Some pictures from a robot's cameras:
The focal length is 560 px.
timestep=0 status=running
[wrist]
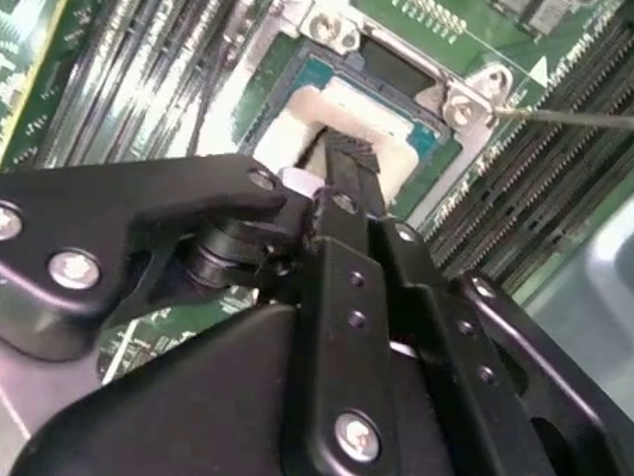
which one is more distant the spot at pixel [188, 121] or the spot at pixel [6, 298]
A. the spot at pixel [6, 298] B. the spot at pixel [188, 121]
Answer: B.
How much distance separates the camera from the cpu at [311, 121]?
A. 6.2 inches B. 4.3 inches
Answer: A.
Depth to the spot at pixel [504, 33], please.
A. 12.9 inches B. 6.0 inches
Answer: B.
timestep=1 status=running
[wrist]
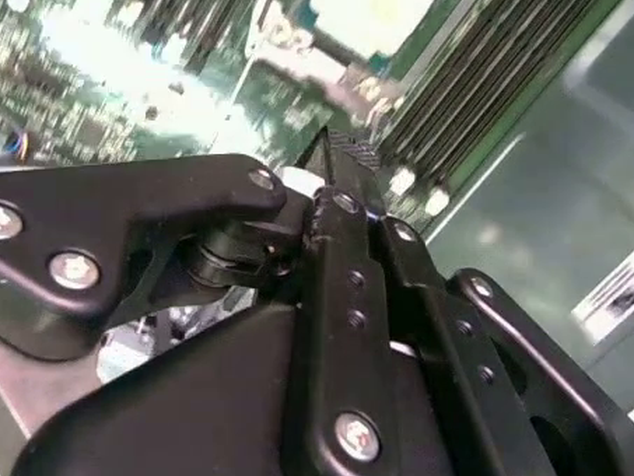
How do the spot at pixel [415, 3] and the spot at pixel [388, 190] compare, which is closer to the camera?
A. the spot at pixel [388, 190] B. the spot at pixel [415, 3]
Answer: B.
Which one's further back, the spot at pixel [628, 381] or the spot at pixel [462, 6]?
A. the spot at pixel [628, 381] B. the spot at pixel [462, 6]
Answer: B.
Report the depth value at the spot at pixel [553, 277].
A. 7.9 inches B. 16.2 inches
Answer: A.
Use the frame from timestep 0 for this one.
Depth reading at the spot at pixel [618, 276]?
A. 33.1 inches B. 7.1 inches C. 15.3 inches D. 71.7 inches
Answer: B.
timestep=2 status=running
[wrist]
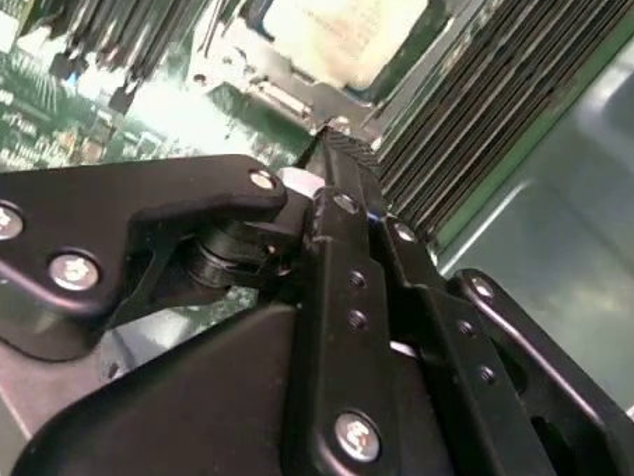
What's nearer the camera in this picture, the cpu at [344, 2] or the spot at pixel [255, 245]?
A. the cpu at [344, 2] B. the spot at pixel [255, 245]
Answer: B.
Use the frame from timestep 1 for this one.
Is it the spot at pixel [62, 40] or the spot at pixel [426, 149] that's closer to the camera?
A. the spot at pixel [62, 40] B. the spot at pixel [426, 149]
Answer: A.
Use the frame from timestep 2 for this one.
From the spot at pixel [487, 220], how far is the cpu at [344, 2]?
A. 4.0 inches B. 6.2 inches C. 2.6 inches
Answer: A.
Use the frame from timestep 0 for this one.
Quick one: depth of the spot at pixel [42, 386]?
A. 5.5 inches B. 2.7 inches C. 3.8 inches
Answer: B.
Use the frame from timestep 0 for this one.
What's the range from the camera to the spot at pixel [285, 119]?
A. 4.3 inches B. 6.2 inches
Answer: B.
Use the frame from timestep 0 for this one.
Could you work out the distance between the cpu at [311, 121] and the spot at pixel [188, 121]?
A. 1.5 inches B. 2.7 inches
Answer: A.
